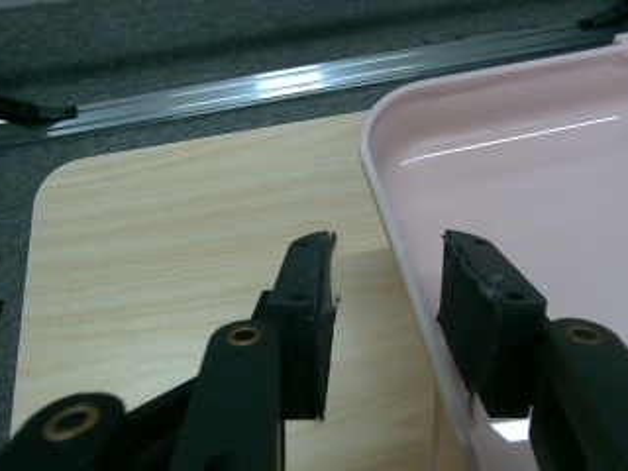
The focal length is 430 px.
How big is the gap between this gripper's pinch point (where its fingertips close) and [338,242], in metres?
0.105

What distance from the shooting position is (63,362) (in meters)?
0.204

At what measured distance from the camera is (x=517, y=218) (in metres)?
0.170

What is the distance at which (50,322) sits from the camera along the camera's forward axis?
0.697 ft

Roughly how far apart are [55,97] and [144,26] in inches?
11.53

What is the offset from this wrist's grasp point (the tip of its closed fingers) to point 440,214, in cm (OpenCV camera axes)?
(3.2, -1.6, 6.0)

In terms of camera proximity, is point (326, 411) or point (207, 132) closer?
point (326, 411)

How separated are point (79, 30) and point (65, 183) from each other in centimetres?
117.9

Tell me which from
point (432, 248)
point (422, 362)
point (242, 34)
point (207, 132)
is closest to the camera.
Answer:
point (432, 248)

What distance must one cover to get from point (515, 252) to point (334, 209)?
9.4 centimetres

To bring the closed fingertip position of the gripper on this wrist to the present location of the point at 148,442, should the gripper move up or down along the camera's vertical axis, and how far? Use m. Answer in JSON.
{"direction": "down", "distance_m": 0.023}

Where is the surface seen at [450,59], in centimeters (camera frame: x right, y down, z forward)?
(34.8, -44.6, 105.2)

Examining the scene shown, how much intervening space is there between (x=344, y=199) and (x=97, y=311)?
132 millimetres

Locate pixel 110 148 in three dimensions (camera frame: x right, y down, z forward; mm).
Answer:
(-462, -200, 1020)

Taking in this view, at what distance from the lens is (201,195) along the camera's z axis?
23.4 cm

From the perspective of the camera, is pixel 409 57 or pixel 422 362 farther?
pixel 409 57

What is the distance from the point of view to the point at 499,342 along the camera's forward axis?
0.073 m

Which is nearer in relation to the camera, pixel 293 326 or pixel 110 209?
pixel 293 326

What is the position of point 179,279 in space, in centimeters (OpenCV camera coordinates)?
(-6.5, 2.2, 21.5)

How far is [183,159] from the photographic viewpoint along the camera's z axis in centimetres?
24.4

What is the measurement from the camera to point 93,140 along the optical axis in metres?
1.029

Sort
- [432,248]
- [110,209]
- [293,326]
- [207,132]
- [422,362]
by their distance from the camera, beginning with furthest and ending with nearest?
[207,132], [110,209], [422,362], [432,248], [293,326]

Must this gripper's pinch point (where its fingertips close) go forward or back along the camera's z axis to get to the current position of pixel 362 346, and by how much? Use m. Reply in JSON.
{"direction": "forward", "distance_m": 0.083}

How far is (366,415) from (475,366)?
0.380 feet

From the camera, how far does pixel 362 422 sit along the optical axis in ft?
0.598

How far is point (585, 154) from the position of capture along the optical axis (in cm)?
17.7

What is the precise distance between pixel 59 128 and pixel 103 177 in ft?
3.114
